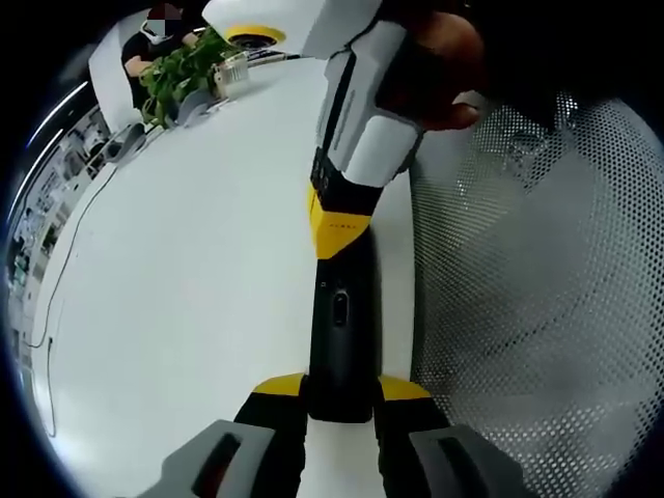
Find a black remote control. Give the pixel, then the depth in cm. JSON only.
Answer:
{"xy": [340, 332], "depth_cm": 12.0}

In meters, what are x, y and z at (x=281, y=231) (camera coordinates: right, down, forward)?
(-0.050, -0.028, 0.173)

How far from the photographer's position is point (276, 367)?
0.402ft

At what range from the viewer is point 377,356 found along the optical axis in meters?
0.124

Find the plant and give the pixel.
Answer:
(178, 70)

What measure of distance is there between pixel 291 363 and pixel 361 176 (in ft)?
0.368

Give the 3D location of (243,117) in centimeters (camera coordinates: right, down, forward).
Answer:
(-19.0, -28.3, 31.5)

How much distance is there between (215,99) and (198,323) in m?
0.603

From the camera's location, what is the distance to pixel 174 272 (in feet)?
0.513

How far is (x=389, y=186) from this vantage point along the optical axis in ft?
0.653

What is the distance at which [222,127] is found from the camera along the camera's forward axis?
0.304 m

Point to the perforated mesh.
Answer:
(518,311)

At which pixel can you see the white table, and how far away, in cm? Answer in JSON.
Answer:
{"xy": [187, 280], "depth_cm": 15.2}

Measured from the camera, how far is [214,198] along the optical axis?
19.9 centimetres

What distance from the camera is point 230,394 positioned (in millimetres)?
112

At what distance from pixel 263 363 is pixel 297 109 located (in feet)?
1.285

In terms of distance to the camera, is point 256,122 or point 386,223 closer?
point 386,223

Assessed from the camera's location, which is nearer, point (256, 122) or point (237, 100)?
point (256, 122)

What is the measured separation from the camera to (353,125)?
63 mm

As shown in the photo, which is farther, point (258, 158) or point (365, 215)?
point (258, 158)

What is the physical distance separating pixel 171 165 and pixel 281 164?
0.227m
